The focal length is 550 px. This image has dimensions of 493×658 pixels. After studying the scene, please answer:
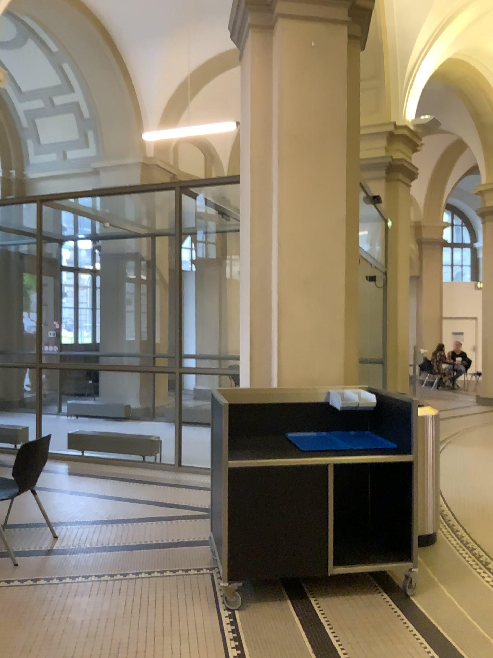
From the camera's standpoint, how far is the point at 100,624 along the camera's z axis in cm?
298

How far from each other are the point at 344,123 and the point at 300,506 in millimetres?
2791

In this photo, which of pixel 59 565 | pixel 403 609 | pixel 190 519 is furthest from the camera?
pixel 190 519

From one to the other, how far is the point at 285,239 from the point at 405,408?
4.94 feet

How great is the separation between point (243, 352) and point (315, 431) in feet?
2.90

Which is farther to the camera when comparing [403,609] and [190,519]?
[190,519]

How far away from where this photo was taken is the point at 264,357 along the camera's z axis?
4.26 m

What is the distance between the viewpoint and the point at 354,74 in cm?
421

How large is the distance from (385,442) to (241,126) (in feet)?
8.61

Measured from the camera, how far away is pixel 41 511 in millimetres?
4383

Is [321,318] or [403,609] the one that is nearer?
[403,609]

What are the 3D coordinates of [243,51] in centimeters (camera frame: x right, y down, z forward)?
(-3, -215, 431)

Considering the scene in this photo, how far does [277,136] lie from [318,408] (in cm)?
205

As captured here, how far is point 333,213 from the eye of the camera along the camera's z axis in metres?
4.18

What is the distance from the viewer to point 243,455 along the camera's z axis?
359 cm

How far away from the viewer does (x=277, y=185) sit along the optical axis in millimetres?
4129

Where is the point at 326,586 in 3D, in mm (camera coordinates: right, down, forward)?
(485, 1597, 3402)

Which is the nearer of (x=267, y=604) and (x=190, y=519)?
(x=267, y=604)

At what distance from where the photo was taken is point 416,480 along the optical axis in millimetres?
3516

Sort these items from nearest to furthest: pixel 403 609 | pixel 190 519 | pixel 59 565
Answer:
pixel 403 609, pixel 59 565, pixel 190 519

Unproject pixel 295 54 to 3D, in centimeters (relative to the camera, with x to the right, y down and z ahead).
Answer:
(36, -204, 412)

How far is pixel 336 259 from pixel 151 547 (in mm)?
2522

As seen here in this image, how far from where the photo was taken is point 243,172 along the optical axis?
4.33m
